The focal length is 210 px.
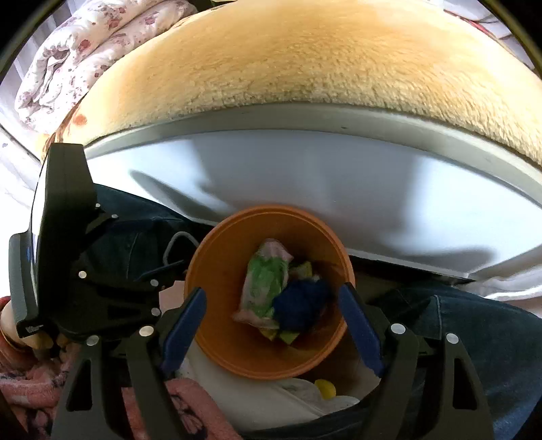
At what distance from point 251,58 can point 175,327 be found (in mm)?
133

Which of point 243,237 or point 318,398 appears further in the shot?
point 243,237

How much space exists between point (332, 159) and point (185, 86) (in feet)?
0.427

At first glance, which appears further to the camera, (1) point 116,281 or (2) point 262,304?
(2) point 262,304

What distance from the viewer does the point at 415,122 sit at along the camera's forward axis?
80 millimetres

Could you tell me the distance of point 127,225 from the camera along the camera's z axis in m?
0.180

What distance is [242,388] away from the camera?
0.727ft

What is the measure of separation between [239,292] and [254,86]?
0.384 metres

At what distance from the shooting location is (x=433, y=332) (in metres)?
0.153

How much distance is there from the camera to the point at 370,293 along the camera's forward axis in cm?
42.1

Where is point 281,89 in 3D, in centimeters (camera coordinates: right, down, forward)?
(0.4, -7.3, 8.7)

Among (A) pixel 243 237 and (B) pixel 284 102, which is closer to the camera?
(B) pixel 284 102

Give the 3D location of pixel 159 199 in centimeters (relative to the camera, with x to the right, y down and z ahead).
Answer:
(-28.0, -8.6, 45.4)

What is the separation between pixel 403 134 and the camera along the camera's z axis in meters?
0.094

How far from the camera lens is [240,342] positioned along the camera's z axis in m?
0.319

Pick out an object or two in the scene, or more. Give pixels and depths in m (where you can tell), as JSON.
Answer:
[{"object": "yellow-green scrap", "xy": [288, 336], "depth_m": 0.359}, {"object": "fluffy tan blanket", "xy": [305, 60], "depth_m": 0.071}, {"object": "floral quilt", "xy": [74, 55]}, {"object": "white bed frame panel", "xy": [339, 176], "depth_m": 0.190}]

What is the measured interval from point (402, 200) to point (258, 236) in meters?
0.241

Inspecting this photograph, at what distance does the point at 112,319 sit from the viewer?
0.099 metres
